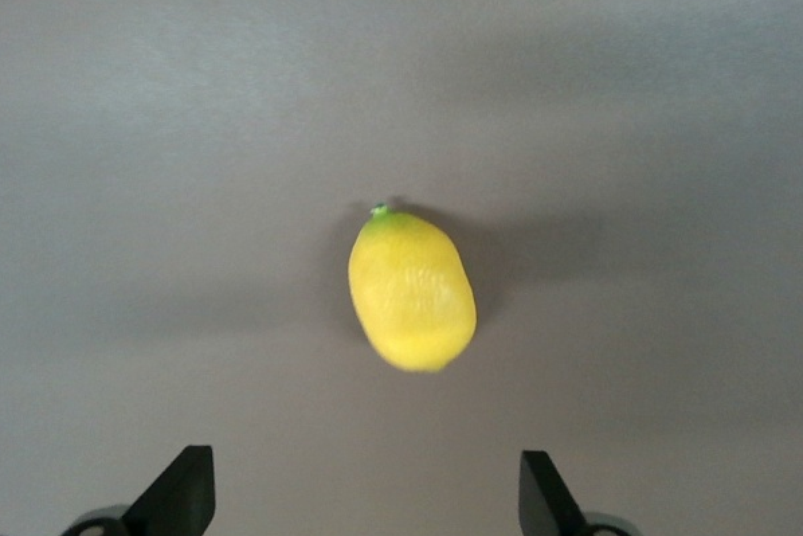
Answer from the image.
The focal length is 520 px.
**Question:** Tell me the sideways distance I'd have to cover to line up with the lemon at [412, 296].
**Answer:** I'd say 1.6 cm right.

**Question:** How far forward, along the gripper's axis, is the lemon at [412, 296] from the tips of the jaws?
**Answer:** 9.5 cm more.

**Question:** Which way, up or down in its own camera frame, should the end effector shift to point directly at the lemon at [412, 296]?
**Answer:** Nudge it up.

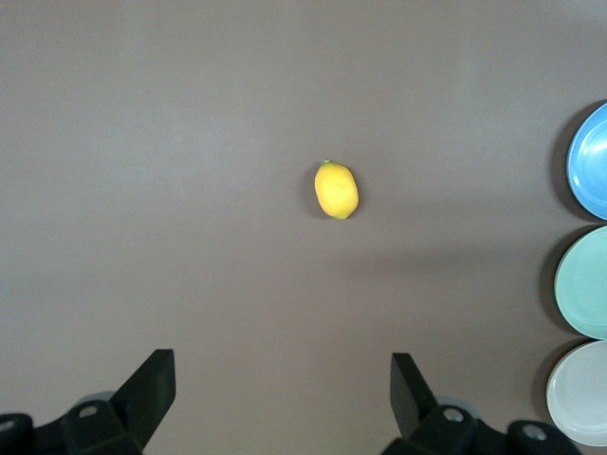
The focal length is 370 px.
**Question:** Tell me the sideways distance I'd have to cover to line up with the lemon at [336, 189].
**Answer:** I'd say 5.4 cm right.

**Question:** How far forward, along the gripper's axis, is the lemon at [336, 189] from the tips of the jaws?
**Answer:** 39.0 cm more.

**Question:** Which way, up or down in its own camera frame, should the end effector shift to point directly at the lemon at [336, 189]?
**Answer:** Nudge it up.

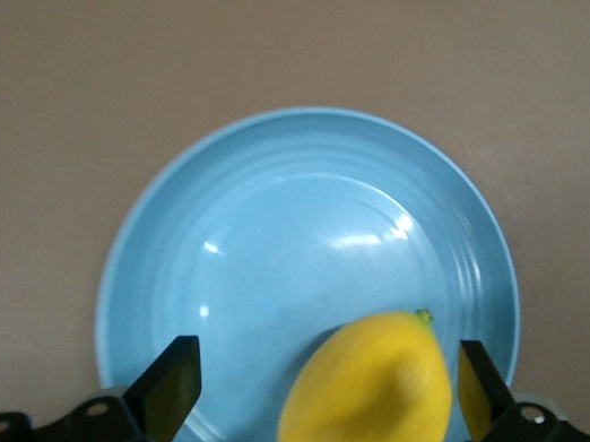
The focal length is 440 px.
**Question:** Tell me the sideways distance I'd have to cover to line up with the lemon at [370, 399].
**Answer:** I'd say 1.5 cm right.

**Question:** How far forward, along the gripper's axis, is the blue plate at [304, 221] from the tips of the jaws?
**Answer:** 6.6 cm more.

**Question:** Which way, up or down in its own camera frame, should the end effector shift to point directly at the lemon at [370, 399]?
**Answer:** Nudge it down.

